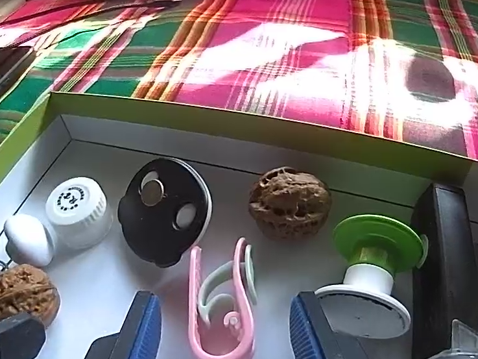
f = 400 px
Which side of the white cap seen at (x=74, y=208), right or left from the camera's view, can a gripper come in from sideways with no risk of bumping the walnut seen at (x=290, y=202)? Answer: Left.
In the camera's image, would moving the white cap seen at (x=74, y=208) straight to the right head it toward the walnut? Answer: Yes.
